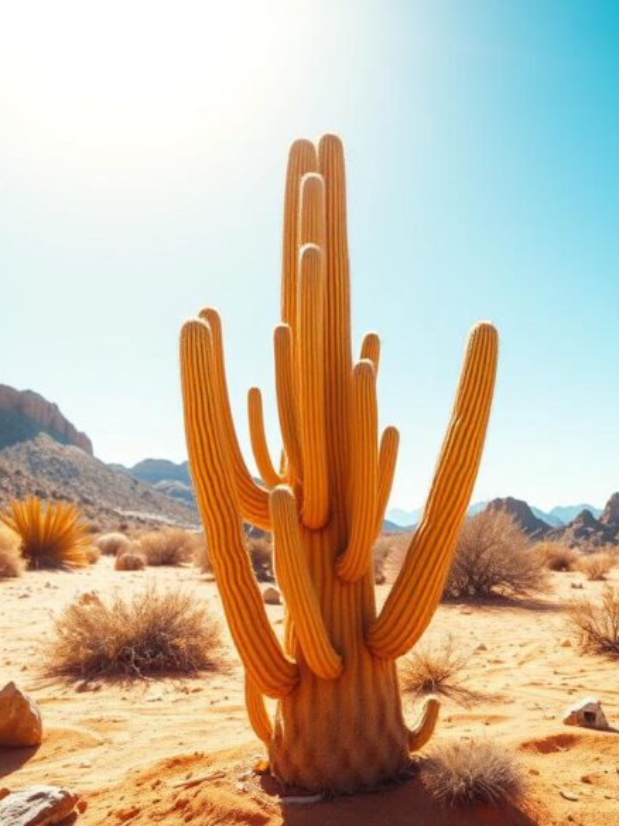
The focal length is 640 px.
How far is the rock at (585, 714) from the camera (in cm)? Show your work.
Opposite edges: (561, 719), (610, 727)
True size ≈ 34.5 cm
Size in the image = sqrt((610 - 561)^2 + (727 - 719)^2) = 50 px
Depth = focal length * true size / size in the image = 640 * 34.5 / 50 = 441.6 cm
